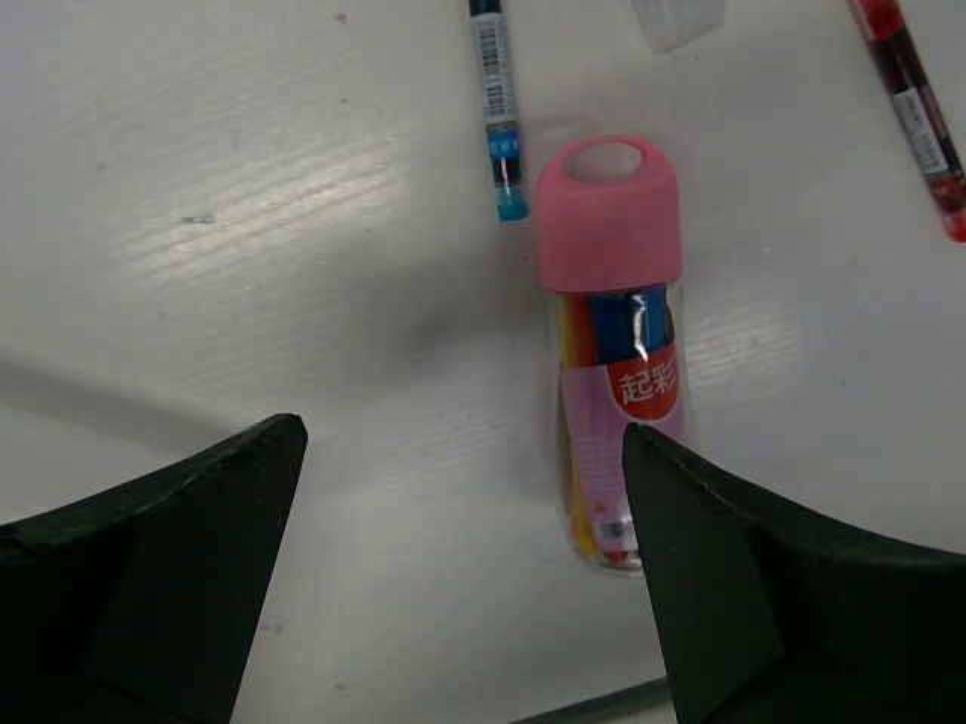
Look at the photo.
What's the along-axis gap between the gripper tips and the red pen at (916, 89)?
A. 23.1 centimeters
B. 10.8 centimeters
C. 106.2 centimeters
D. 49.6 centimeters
B
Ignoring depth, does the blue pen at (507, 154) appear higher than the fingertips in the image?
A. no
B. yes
B
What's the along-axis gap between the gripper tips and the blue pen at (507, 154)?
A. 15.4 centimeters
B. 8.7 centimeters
B
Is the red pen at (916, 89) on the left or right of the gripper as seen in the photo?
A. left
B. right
B
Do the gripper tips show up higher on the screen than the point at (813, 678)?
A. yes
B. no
A
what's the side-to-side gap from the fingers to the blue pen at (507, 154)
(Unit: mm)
right: 13 millimeters
